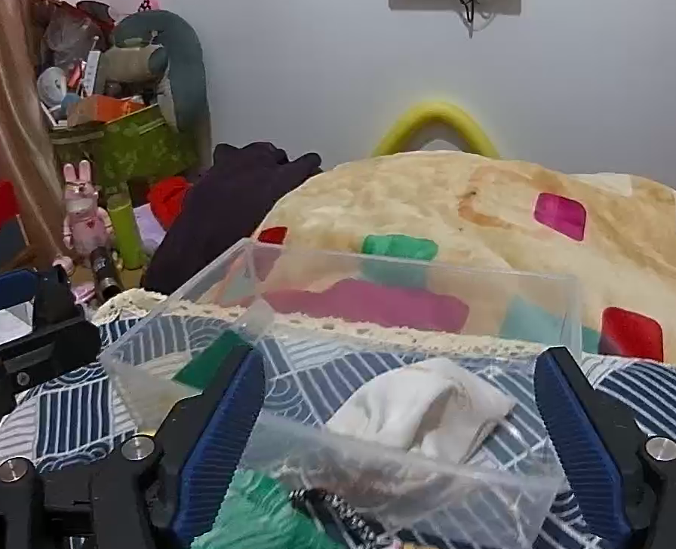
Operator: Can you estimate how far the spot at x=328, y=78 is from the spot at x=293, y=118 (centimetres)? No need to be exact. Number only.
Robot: 21
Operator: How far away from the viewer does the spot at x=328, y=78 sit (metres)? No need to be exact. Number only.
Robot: 1.50
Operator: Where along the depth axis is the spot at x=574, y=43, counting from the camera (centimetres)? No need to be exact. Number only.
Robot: 113
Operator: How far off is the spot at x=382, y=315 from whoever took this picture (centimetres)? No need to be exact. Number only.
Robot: 35
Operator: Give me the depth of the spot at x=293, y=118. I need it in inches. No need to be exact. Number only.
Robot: 64
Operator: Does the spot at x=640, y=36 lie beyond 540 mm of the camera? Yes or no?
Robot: Yes
